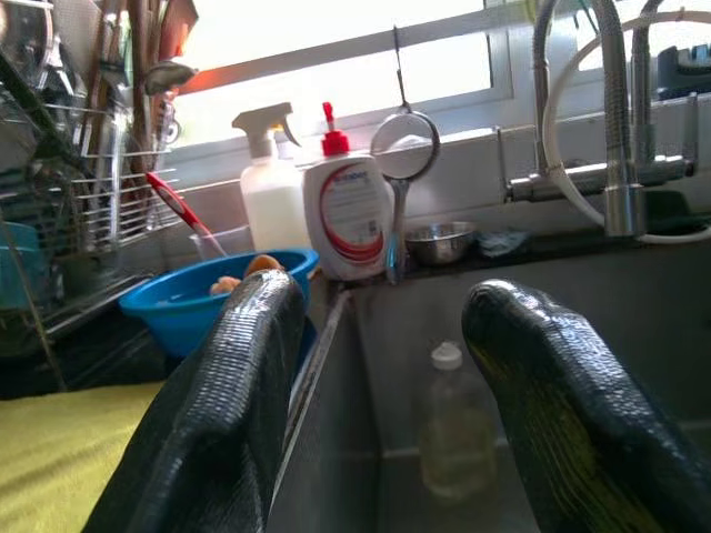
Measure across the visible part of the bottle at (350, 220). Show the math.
Real span ~ 16.2 cm
Edges: (336, 130), (359, 278)
Apparent span = sqrt((359 - 336)**2 + (278 - 130)**2) = 150 px
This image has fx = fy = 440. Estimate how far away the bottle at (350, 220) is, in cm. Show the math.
Distance from the camera = focal length * real span / apparent span = 440 * 16.2 / 150 = 47.5 cm
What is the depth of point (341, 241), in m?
0.48
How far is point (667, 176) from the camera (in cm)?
44.9
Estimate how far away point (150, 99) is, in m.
0.44
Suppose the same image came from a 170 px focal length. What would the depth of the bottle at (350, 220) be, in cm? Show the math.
Distance from the camera = focal length * real span / apparent span = 170 * 16.2 / 150 = 18.4 cm
